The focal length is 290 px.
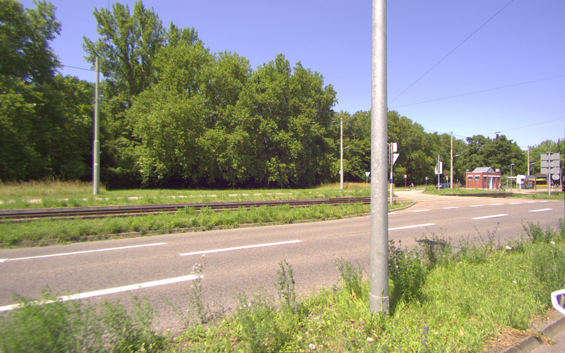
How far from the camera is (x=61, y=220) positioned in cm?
901

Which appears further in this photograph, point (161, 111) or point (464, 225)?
point (161, 111)

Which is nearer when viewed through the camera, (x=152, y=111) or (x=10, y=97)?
(x=10, y=97)

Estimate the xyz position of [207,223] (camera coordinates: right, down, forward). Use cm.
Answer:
(-266, 148, 996)

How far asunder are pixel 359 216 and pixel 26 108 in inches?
1150

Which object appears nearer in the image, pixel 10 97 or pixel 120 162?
pixel 10 97

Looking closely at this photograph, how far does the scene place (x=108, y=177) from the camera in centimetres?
4018

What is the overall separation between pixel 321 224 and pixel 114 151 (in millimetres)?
41291

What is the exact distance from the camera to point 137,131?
3612cm

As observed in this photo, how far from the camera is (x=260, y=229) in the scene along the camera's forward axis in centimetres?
925

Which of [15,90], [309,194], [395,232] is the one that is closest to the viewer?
[395,232]

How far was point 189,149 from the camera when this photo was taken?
3597 centimetres

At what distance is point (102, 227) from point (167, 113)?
28.7 m

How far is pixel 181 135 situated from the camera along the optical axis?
3479 centimetres

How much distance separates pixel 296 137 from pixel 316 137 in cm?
1107

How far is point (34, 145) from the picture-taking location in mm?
36287

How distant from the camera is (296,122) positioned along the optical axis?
1759 inches

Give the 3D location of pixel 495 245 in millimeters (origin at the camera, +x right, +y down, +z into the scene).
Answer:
(4410, 1346, 6045)

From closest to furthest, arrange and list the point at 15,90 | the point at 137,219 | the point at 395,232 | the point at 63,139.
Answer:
the point at 395,232 < the point at 137,219 < the point at 15,90 < the point at 63,139

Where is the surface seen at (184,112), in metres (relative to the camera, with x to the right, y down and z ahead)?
(-12.28, -7.80, 35.54)

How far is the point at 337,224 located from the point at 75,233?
7.93 metres

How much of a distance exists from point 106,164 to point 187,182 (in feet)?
38.1

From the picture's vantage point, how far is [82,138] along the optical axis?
33191 mm
